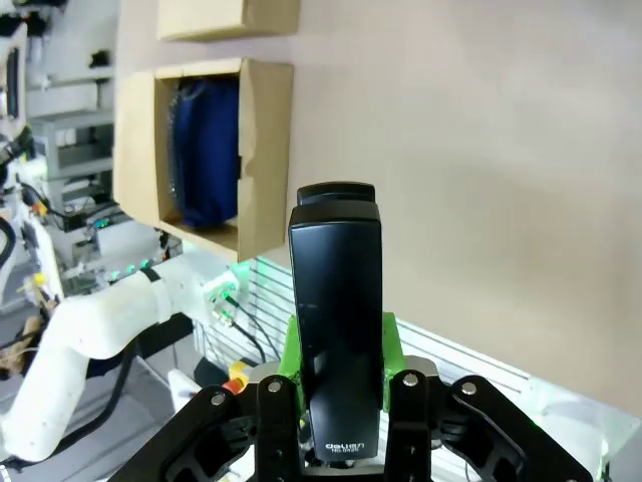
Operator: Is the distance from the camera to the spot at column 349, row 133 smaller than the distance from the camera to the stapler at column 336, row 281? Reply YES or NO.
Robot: NO.
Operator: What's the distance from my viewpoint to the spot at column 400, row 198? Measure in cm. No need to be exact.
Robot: 39 cm.
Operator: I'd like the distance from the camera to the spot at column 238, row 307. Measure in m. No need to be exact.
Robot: 0.77 m.
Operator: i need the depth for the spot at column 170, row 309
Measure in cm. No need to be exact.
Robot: 70 cm.
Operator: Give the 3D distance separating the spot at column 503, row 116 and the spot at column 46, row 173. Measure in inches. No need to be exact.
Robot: 83 in.
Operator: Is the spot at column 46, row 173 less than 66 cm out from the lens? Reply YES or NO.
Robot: NO.
